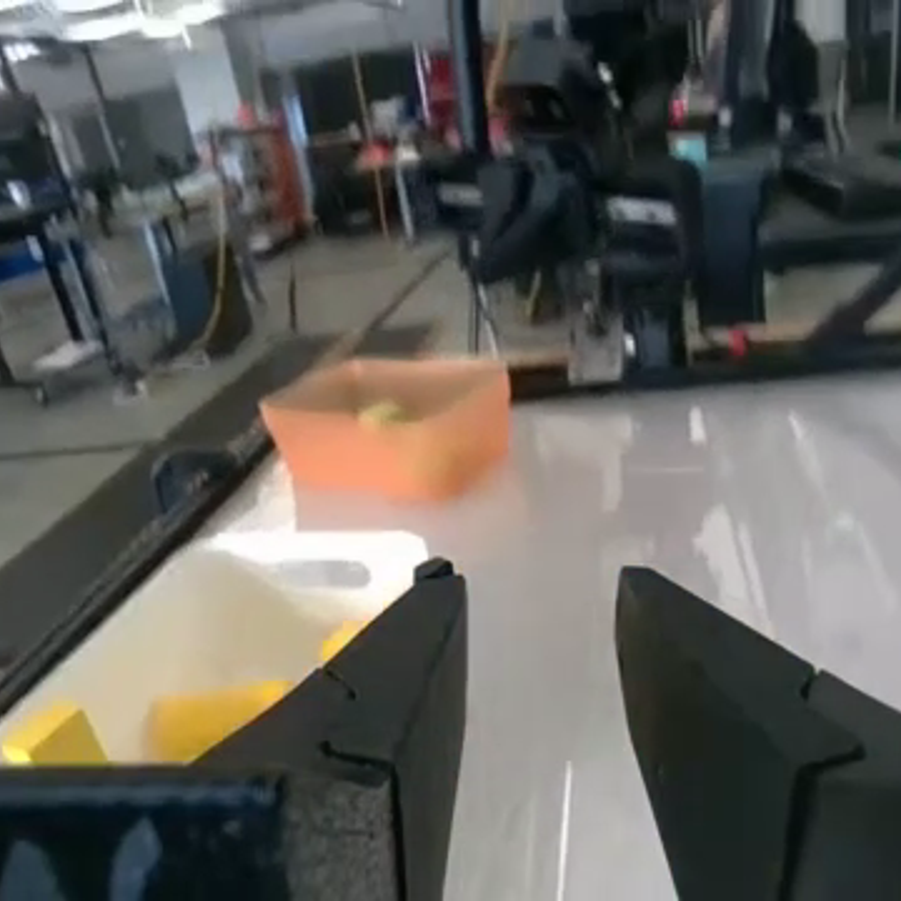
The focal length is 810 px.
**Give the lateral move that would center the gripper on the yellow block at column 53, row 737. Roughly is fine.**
Left by 168 millimetres.

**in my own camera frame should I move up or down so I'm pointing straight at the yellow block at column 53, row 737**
Down.

